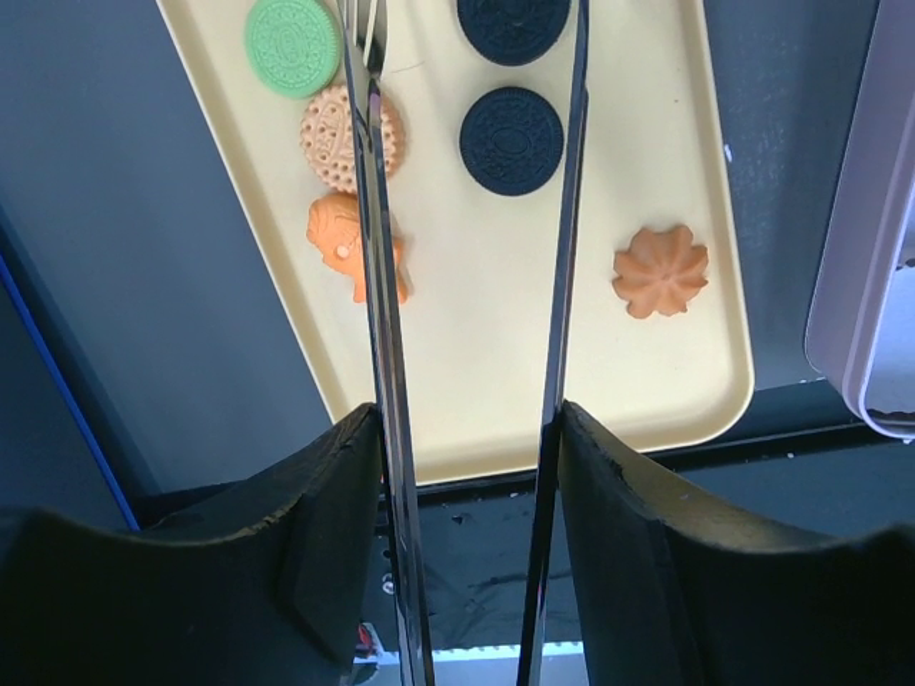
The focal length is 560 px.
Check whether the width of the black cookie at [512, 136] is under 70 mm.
Yep
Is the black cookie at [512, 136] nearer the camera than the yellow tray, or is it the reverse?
The black cookie
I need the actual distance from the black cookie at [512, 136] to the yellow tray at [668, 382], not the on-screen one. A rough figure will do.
Approx. 144 mm
